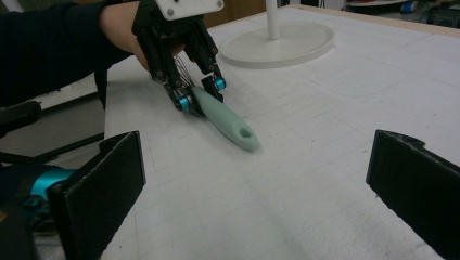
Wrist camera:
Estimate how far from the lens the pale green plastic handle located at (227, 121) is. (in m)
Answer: Somewhere near 0.237 m.
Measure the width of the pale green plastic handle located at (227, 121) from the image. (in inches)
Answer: I'd say 0.9 in.
